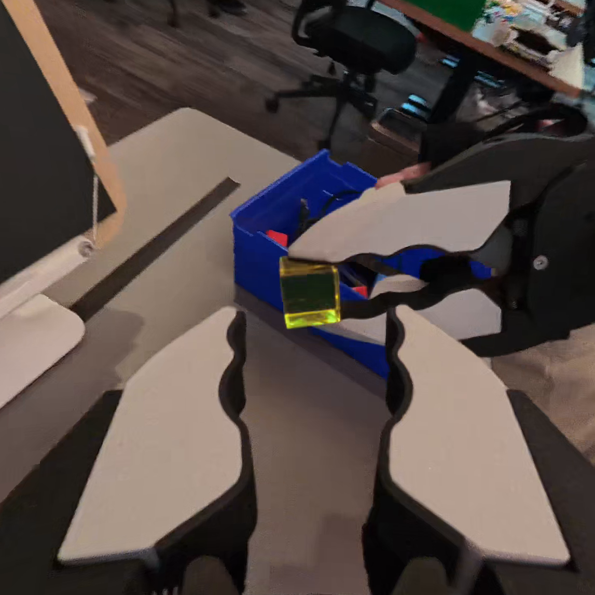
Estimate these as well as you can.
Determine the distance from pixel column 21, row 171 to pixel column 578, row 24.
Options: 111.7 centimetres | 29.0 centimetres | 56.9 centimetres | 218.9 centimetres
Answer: 218.9 centimetres
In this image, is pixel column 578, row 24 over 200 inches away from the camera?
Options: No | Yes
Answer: No
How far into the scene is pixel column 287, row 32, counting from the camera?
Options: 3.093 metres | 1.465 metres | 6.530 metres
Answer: 3.093 metres
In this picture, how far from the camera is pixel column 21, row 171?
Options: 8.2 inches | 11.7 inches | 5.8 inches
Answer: 11.7 inches
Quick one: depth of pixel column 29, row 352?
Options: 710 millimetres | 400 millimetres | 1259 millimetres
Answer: 400 millimetres
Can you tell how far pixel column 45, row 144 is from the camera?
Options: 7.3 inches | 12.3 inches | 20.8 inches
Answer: 12.3 inches
